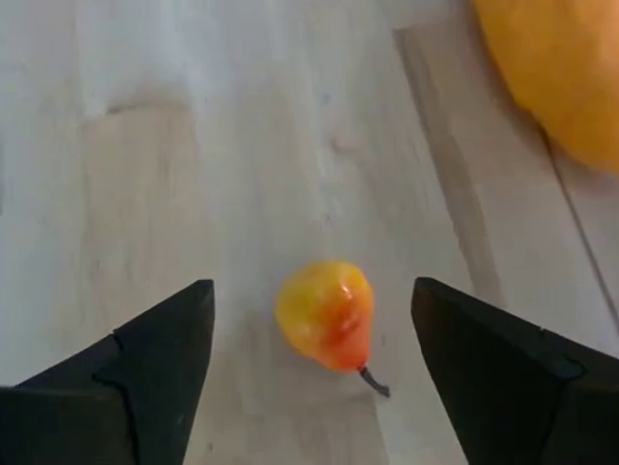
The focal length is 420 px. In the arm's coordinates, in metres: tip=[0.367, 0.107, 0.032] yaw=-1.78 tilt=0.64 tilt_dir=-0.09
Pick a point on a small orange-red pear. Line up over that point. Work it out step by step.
Small orange-red pear: at (326, 316)
Going straight down, the gripper lands at: (325, 306)
Gap right in the picture: about 0.001 m
Gap up in the picture: about -0.003 m
Picture right, in the arm's axes = (cos(yaw), sin(yaw)) = (cos(-1.78), sin(-1.78)) = (-0.208, -0.978)
Picture up, in the arm's axes = (-sin(yaw), cos(yaw)) = (0.978, -0.208)
Move = gap right * picture right + gap up * picture up = 0.001 * (-0.208, -0.978) + (-0.003) * (0.978, -0.208) = (-0.003, 0.000) m
Goal = tip + move = (0.367, 0.107) + (-0.003, 0.000) = (0.364, 0.107) m
Distance to move = sqrt((-0.003)^2 + 0.000^2) = 0.003 m
Lined up already (within 0.02 m)? 0.003 < 0.02, so yes
